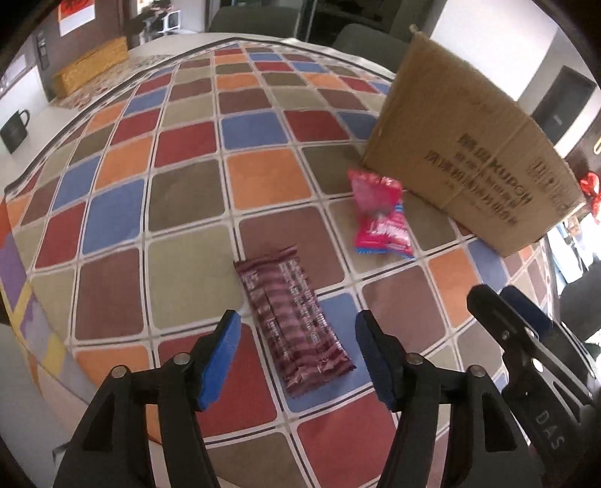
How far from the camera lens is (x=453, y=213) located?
20.6cm

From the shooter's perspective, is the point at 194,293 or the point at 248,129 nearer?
the point at 194,293

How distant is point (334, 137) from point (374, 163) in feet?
0.20

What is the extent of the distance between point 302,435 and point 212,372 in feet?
0.29

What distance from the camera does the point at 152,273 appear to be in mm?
144

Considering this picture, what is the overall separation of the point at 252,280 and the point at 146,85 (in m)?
0.42

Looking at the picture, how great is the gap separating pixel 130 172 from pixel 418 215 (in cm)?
29.5

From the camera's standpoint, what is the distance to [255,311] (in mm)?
145

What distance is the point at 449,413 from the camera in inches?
5.08

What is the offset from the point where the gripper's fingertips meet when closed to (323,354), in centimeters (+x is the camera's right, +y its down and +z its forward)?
(1.6, 2.7, 0.3)

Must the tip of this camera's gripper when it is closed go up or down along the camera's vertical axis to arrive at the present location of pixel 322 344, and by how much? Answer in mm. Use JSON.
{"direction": "down", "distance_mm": 20}

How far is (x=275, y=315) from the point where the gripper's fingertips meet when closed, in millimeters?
18

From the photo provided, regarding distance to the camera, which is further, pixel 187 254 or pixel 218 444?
pixel 187 254

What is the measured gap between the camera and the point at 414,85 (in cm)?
12.3

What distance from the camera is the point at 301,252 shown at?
0.17 m

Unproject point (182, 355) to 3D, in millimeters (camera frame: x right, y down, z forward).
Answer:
(-44, 38, 75)

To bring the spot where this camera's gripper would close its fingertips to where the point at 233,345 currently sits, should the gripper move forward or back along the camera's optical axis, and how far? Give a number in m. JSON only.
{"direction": "back", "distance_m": 0.030}

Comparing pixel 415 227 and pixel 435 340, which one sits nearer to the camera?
pixel 435 340

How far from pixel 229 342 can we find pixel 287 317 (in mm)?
50

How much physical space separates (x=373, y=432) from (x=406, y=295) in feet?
0.36

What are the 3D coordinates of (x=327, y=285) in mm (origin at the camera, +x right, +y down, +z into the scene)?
(21, 21, 162)

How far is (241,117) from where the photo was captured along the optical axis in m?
0.23

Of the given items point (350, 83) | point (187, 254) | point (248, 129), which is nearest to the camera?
point (187, 254)

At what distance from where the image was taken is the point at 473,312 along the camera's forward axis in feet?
0.32

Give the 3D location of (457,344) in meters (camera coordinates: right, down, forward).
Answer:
(0.140, 0.078, 0.157)

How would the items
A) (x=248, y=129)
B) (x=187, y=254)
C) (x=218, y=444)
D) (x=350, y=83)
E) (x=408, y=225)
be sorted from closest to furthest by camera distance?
(x=218, y=444), (x=187, y=254), (x=408, y=225), (x=248, y=129), (x=350, y=83)

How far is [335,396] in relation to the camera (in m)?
0.13
